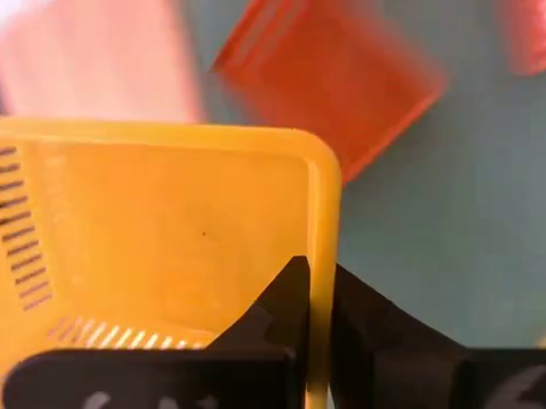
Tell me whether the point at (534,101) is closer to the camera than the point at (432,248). yes
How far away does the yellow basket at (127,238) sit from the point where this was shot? Roughly 6.7 in from the viewpoint.
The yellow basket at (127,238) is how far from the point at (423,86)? Around 10.7 in.
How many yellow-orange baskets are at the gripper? There is one yellow-orange basket at the gripper.
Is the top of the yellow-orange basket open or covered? Open, with no lid
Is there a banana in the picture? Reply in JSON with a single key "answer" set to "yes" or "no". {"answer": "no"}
